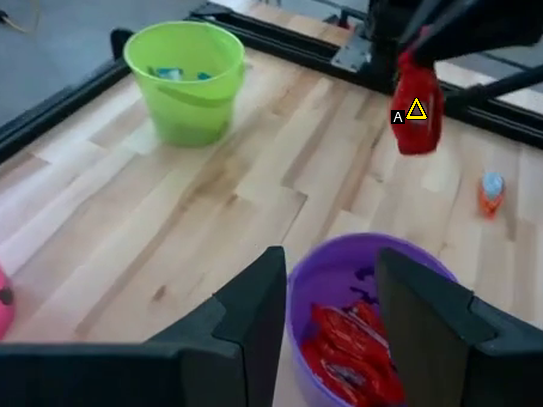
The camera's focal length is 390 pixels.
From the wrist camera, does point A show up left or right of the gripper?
Right

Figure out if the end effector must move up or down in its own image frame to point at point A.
Up

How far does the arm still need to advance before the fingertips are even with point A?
Approx. 5.1 inches

